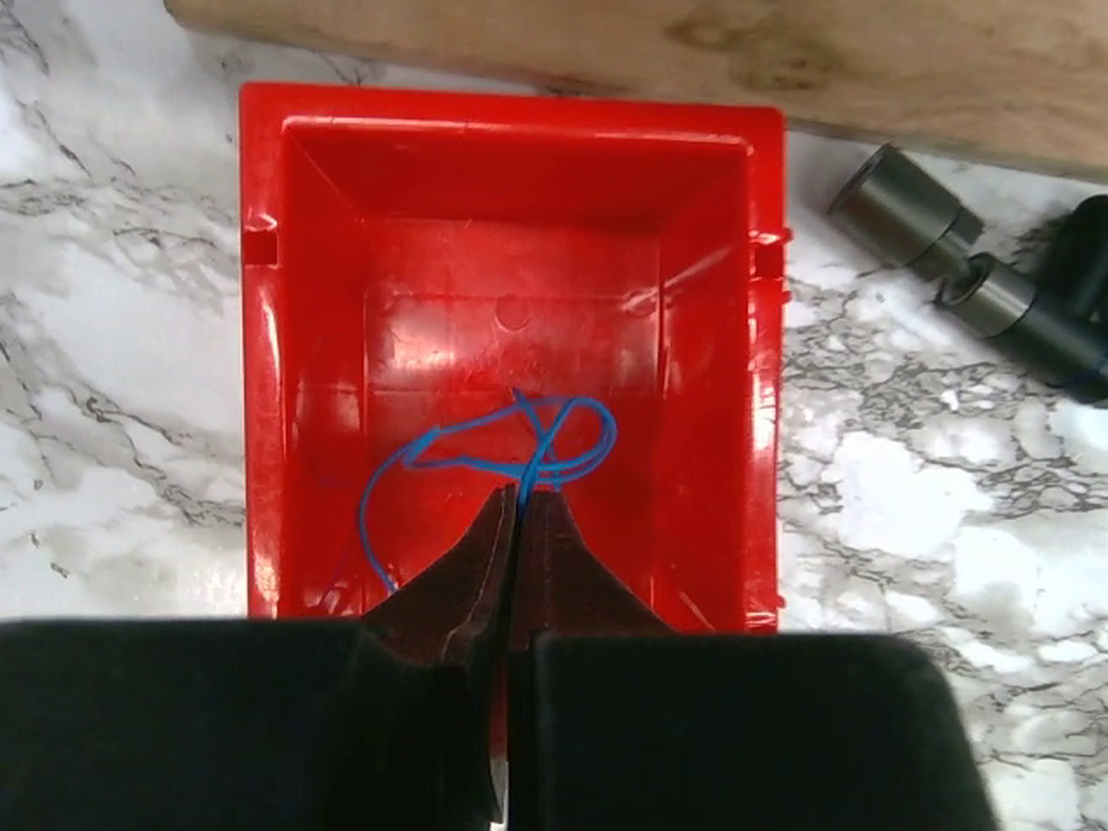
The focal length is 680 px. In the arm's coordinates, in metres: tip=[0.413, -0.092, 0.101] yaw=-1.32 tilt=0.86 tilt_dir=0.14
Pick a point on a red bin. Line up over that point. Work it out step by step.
Red bin: pixel (452, 250)
Going straight down, the gripper lands at: (510, 474)
Offset right in the image ≈ -0.018 m
Offset up in the image ≈ 0.073 m
Image right, in the arm's axes = (cos(yaw), sin(yaw)) = (cos(-1.32), sin(-1.32)) = (0.248, -0.969)
Image up, in the arm's axes = (-sin(yaw), cos(yaw)) = (0.969, 0.248)
Move = offset right × image right + offset up × image up = -0.018 × (0.248, -0.969) + 0.073 × (0.969, 0.248) = (0.066, 0.036) m
Goal = tip + move = (0.413, -0.092) + (0.066, 0.036) = (0.479, -0.056) m
Length of the move = √(0.066² + 0.036²) = 0.075 m
Already lined up (within 0.02 m)? 0.075 ≥ 0.02, so no
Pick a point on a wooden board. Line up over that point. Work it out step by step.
Wooden board: pixel (982, 78)
Going straight down, the gripper lands at: (510, 474)
Offset right in the image ≈ 0.157 m
Offset up in the image ≈ 0.131 m
Image right, in the arm's axes = (cos(yaw), sin(yaw)) = (cos(-1.32), sin(-1.32)) = (0.248, -0.969)
Image up, in the arm's axes = (-sin(yaw), cos(yaw)) = (0.969, 0.248)
Move = offset right × image right + offset up × image up = 0.157 × (0.248, -0.969) + 0.131 × (0.969, 0.248) = (0.166, -0.120) m
Goal = tip + move = (0.413, -0.092) + (0.166, -0.120) = (0.579, -0.212) m
Length of the move = √(0.166² + (-0.120)²) = 0.205 m
Already lined up (within 0.02 m)? 0.205 ≥ 0.02, so no
